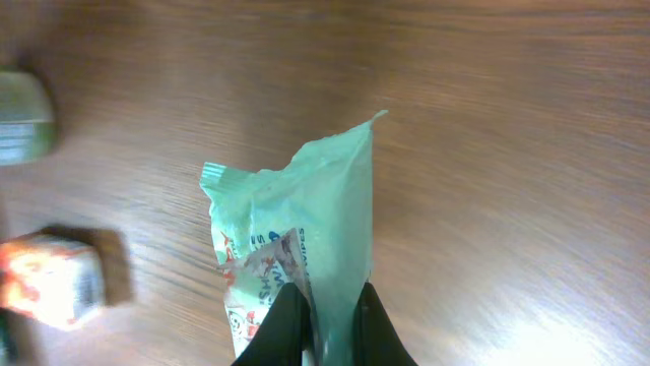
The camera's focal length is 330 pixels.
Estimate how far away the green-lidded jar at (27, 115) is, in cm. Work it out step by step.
True size ≈ 5.9 cm
Endpoints: (27, 73), (27, 162)
Size in pixels = 162 - 73 = 89 px
Depth = focal length · true size / size in pixels = 330 · 5.9 / 89 = 21.9 cm
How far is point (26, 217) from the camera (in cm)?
26.1
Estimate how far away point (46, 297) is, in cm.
22.1
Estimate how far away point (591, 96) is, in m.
0.123
